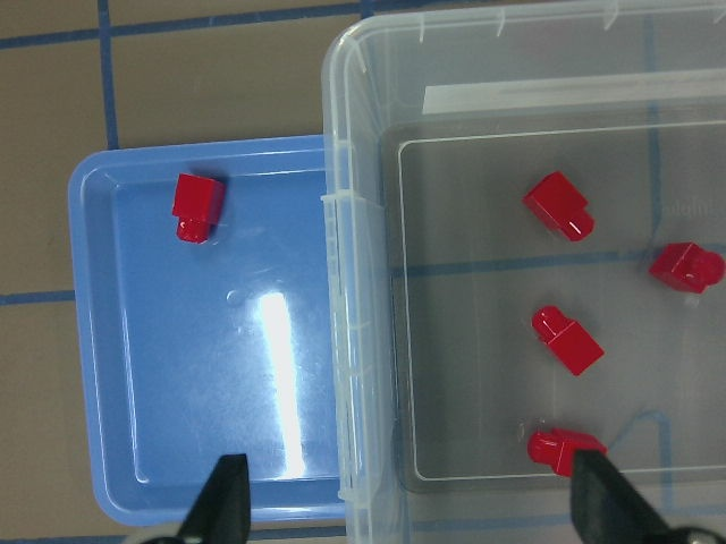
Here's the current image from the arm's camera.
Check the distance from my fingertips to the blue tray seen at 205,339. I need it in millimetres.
about 362 millimetres
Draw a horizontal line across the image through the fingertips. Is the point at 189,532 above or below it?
below
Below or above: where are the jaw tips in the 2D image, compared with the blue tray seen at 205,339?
below
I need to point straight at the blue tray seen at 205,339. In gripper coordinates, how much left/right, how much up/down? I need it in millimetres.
163 millimetres to the left / 39 millimetres down
